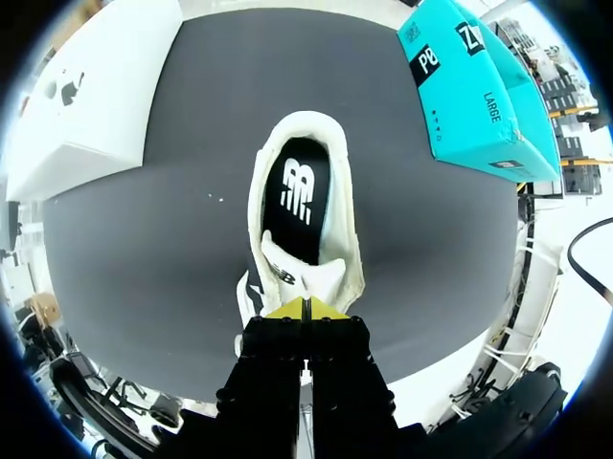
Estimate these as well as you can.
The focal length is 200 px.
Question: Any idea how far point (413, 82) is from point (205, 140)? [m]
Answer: 0.33 m.

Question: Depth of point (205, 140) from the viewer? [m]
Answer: 0.20 m.

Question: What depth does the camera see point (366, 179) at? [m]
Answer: 0.24 m.

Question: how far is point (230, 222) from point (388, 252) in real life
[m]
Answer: 0.20 m.

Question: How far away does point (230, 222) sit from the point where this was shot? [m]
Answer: 0.22 m.

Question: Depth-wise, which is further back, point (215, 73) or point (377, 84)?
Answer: Point (377, 84).

